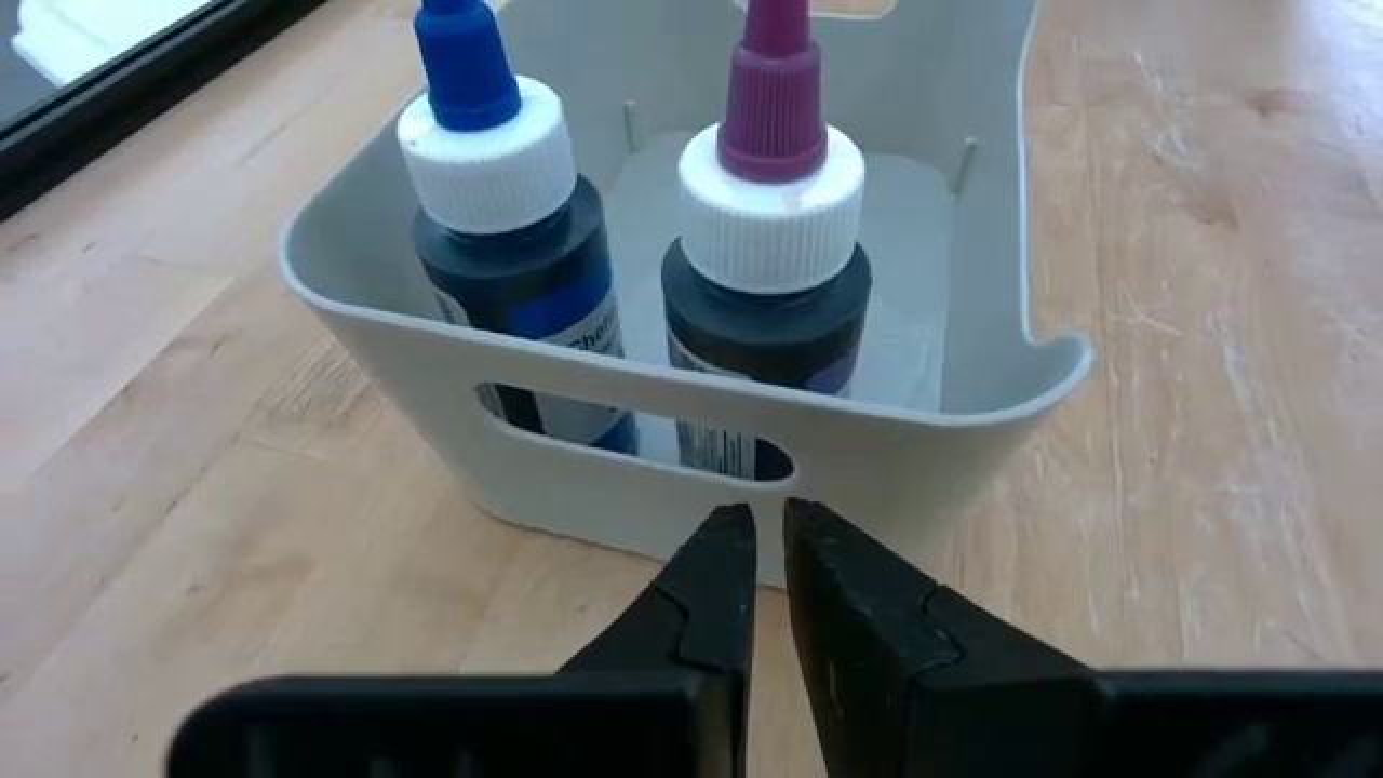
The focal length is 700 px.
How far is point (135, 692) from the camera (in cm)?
15.5
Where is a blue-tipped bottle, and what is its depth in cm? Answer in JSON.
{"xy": [502, 217], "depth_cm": 11.4}
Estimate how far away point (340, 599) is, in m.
0.167
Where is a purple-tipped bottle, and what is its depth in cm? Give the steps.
Position in the image: (770, 238)
Edge pixels: (679, 175), (858, 203)
Span in the image = sqrt((858 - 679)^2 + (203 - 175)^2) = 181 px
Physical span ≈ 2.7 cm
Distance = focal length * physical span / span in the image = 700 * 2.7 / 181 = 10.4 cm
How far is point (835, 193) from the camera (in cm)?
10.1
